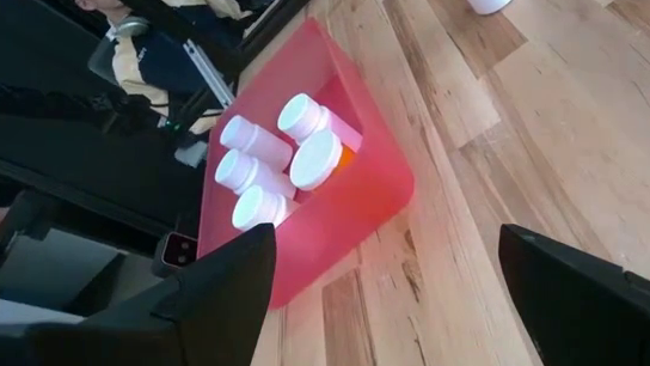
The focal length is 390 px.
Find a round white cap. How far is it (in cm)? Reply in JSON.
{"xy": [237, 164], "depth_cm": 35.4}
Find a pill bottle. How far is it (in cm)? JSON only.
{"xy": [245, 136], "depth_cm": 40.2}
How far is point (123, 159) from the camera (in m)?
2.46
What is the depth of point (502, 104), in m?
0.26
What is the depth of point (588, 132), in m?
0.21
